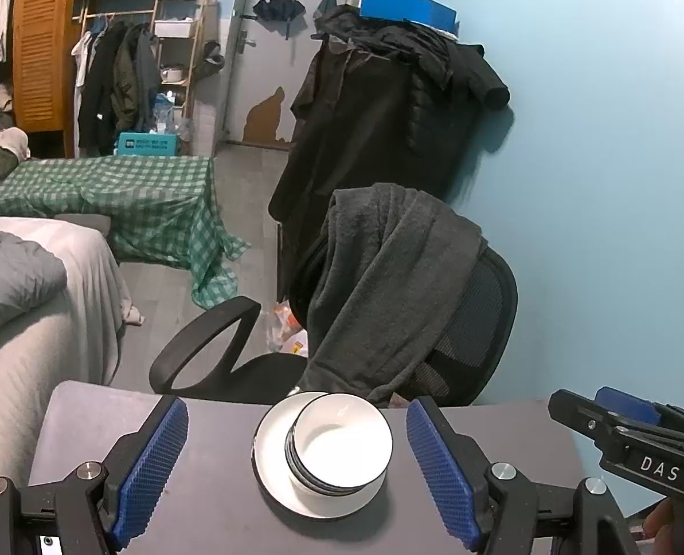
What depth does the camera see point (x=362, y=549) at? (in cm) 34.2
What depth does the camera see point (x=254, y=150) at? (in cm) 272.7
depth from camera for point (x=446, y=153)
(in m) 1.022
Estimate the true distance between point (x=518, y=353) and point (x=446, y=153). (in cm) 62.3
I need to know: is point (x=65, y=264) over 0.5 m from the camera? yes
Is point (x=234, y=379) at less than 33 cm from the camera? no
